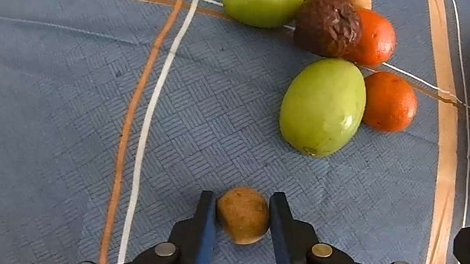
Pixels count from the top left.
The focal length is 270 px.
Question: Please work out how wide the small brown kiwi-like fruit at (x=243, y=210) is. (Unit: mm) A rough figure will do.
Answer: 22 millimetres.

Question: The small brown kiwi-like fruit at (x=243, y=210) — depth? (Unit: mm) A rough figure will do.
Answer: 112 millimetres.

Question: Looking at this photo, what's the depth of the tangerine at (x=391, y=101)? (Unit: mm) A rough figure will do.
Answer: 126 millimetres.

